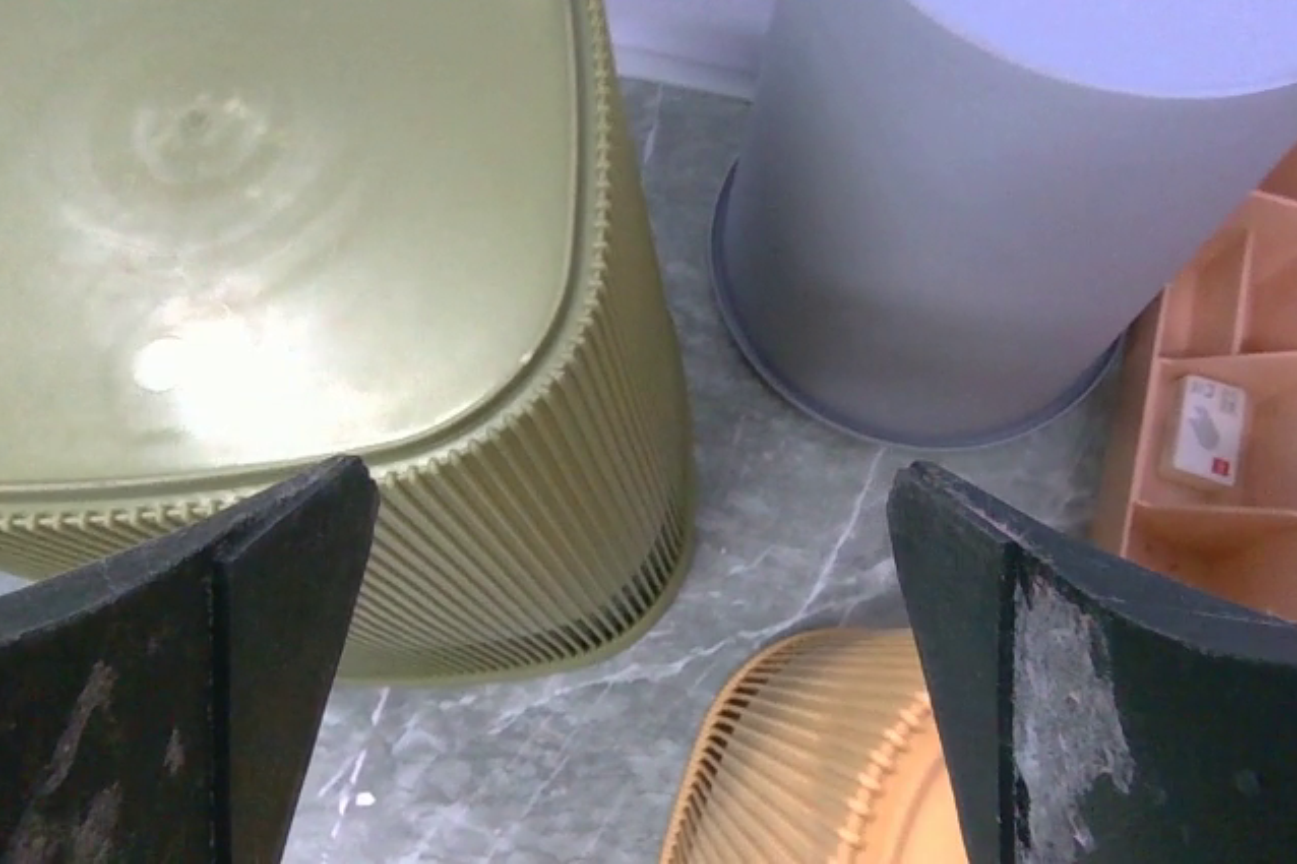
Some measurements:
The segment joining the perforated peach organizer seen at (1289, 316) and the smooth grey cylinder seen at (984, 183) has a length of 272 millimetres.
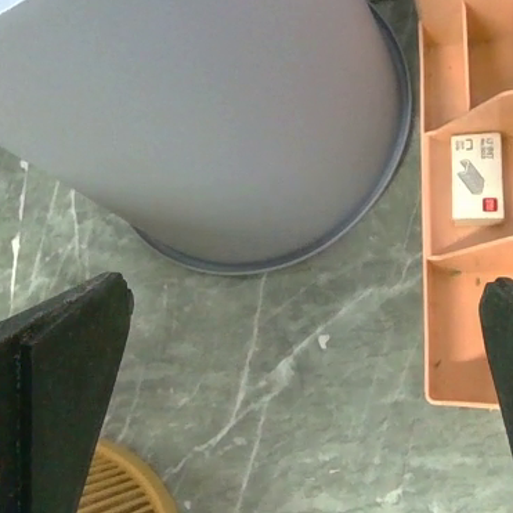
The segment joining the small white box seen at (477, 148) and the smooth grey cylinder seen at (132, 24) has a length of 227 millimetres.
